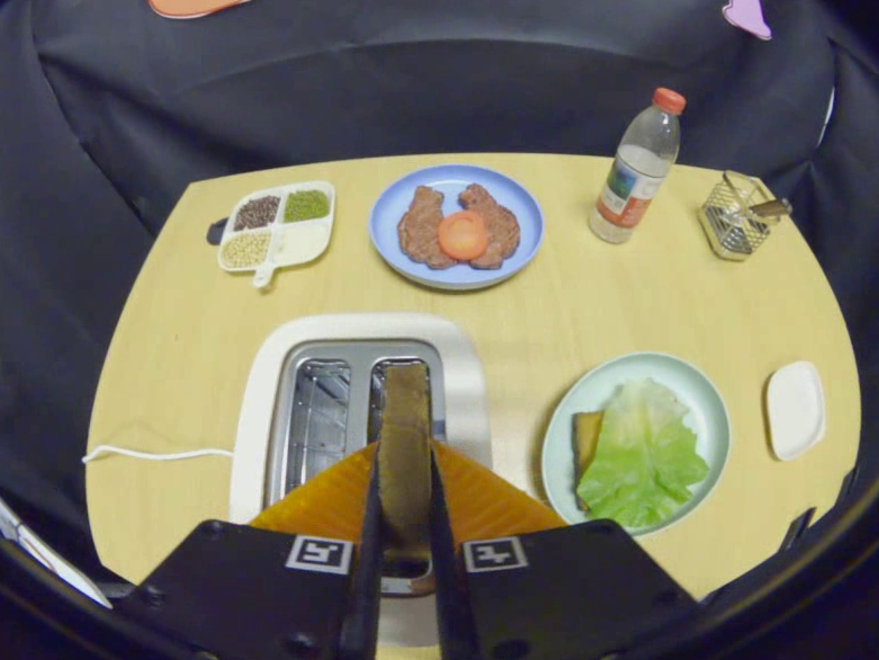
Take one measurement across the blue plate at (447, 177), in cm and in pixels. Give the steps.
Real size: about 20.6 cm
Edge pixels: (370, 227), (543, 227)
Size in the image = 543 - 370 = 173 px
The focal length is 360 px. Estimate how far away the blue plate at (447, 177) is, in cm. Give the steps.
Depth = focal length * real size / size in the image = 360 * 20.6 / 173 = 42.9 cm
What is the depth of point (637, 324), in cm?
34.0
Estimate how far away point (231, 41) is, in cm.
39.9
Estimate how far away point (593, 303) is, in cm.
36.2
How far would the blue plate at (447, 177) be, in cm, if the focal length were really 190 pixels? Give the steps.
Depth = focal length * real size / size in the image = 190 * 20.6 / 173 = 22.6 cm
